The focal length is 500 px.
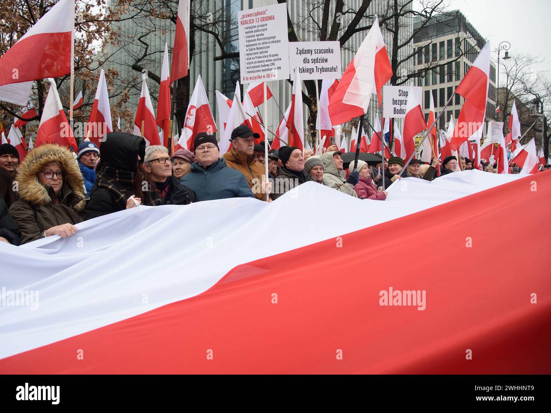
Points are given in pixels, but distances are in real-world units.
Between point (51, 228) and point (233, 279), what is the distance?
1.55 meters

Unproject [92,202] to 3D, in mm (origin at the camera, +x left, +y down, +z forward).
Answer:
(1461, -31, 3971)

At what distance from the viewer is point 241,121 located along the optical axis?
27.1 ft

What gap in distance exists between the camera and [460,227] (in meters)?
2.67

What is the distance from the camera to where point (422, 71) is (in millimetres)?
19865

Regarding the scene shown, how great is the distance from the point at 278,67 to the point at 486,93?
13.2 feet

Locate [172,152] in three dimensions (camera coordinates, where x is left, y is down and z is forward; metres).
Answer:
(1.61, -0.84, 7.80)

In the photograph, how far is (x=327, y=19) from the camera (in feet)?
55.3

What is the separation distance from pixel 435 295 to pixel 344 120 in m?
4.99

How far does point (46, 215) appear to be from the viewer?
12.6 feet

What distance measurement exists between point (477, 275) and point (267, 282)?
105 cm

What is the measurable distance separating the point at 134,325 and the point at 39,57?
4.16m

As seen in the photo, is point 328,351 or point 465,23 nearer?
point 328,351

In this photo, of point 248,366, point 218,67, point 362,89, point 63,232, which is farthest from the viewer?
point 218,67

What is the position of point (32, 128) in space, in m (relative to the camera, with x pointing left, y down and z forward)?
(7.37, -2.37, 15.09)

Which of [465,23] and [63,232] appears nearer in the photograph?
[63,232]

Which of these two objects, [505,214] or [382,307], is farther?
[505,214]

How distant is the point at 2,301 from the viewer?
2.96 meters

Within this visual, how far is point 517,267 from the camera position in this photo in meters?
2.18

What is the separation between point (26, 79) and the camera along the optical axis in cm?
519

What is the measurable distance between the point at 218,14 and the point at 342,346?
28.6m

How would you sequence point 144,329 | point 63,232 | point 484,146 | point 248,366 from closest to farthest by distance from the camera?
1. point 248,366
2. point 144,329
3. point 63,232
4. point 484,146

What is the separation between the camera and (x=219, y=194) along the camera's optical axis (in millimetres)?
4832
